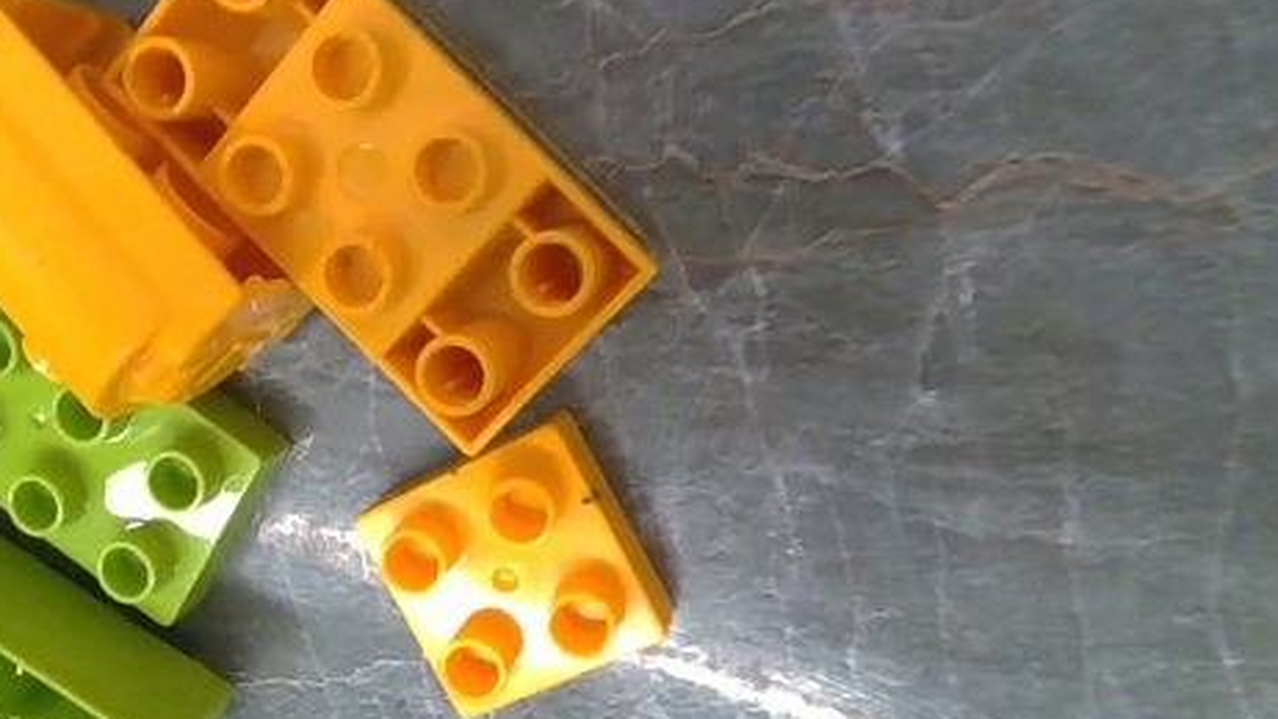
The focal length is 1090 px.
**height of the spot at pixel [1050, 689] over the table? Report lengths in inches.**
0.0 inches

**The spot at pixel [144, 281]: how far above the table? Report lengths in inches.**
1.2 inches

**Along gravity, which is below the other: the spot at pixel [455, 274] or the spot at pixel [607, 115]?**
the spot at pixel [607, 115]

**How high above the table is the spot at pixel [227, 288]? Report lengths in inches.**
1.2 inches

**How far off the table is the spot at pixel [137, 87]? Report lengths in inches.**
0.9 inches

